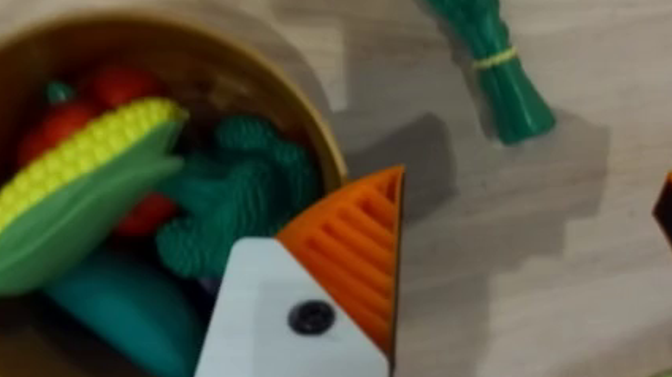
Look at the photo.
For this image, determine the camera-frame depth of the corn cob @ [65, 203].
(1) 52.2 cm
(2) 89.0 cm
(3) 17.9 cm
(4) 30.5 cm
3
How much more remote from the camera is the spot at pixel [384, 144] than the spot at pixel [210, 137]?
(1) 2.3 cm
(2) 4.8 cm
2
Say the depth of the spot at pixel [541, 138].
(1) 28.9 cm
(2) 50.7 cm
1
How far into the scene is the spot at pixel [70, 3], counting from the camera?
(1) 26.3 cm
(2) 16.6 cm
1
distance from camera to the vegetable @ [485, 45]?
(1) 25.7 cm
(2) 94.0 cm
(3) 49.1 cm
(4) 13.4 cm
1
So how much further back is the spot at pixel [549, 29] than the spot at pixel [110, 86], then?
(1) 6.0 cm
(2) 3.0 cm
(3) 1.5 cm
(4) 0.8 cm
1
